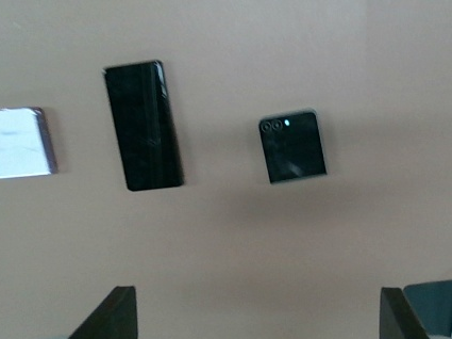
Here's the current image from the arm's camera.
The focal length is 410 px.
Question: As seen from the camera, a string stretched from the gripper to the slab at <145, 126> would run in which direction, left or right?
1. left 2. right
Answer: 1

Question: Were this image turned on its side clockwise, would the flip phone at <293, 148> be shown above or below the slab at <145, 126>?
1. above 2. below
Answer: 2

